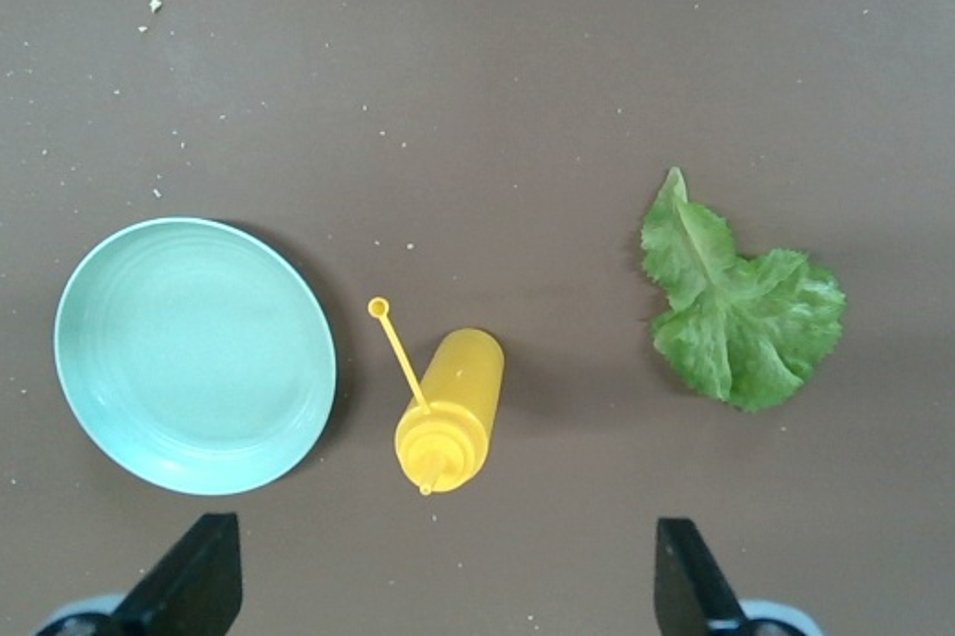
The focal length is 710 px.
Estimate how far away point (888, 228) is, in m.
0.459
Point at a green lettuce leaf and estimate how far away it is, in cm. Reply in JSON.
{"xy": [746, 328], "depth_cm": 46.8}
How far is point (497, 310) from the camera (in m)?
0.487
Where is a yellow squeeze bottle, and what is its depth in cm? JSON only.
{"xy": [446, 427], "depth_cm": 34.7}
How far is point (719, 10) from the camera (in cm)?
43.9
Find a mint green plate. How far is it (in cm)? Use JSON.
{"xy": [193, 345], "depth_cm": 50.0}
